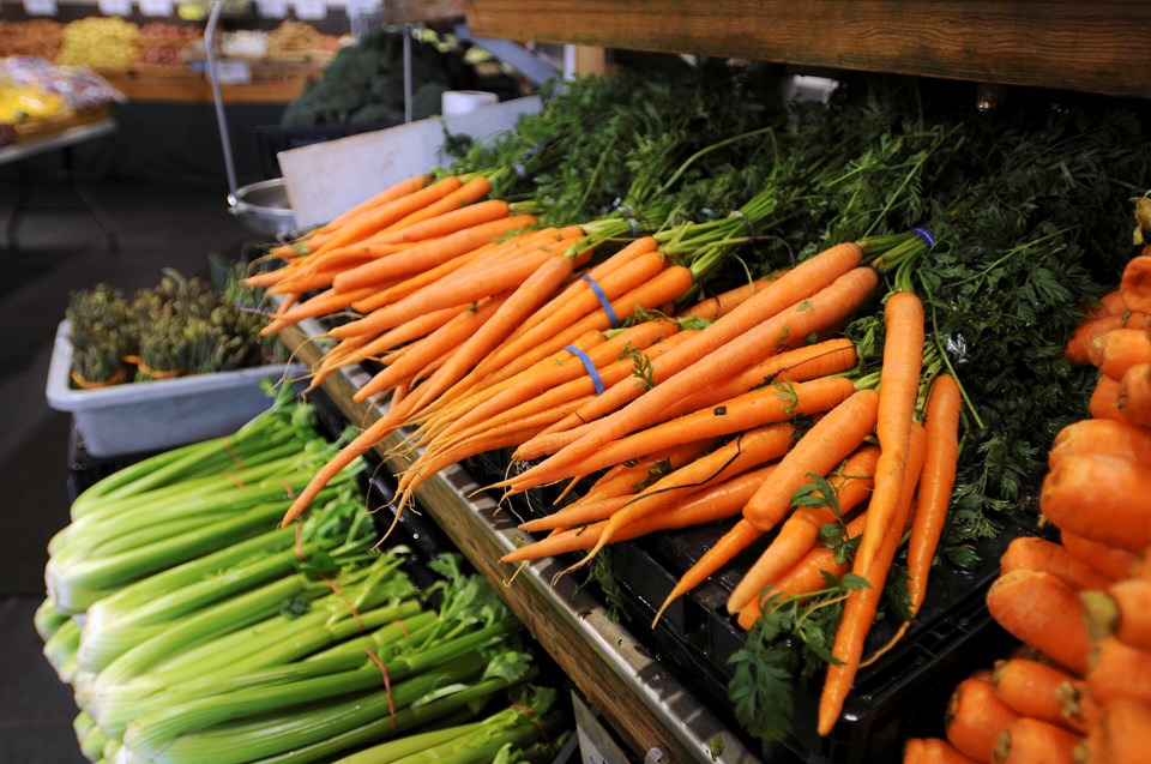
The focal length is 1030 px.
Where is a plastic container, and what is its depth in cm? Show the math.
Pixel: (156, 405)
Edge pixels: (50, 405), (305, 370)
Span in the image = √((305 − 50)² + (405 − 370)²) = 257 px
Real span ≈ 36.0 cm
Depth = focal length × real span ÷ span in the image = 1030 × 36.0 ÷ 257 = 144.3 cm
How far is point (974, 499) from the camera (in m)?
0.790
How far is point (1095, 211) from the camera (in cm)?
92.1
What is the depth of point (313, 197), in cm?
150.0
